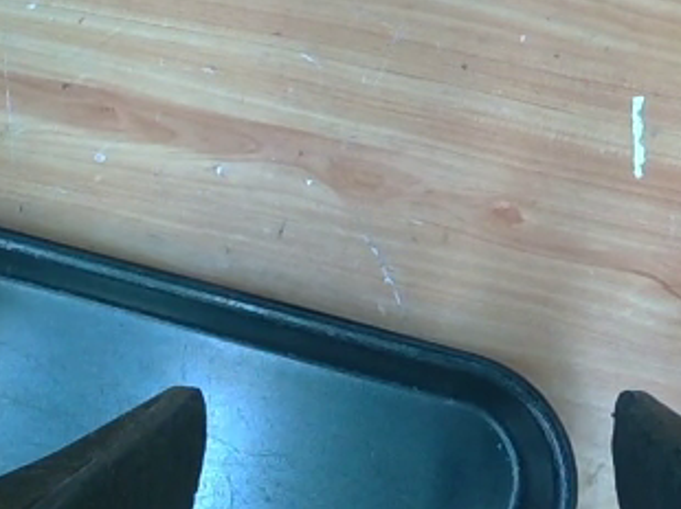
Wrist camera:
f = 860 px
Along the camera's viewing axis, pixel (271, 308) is 24.8 cm out.
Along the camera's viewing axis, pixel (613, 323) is 25.4 cm out.
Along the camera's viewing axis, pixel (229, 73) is 28.5 cm out.
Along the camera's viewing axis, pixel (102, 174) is 28.8 cm out.
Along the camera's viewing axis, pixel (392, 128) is 27.4 cm out.
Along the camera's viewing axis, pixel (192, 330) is 27.5 cm out.
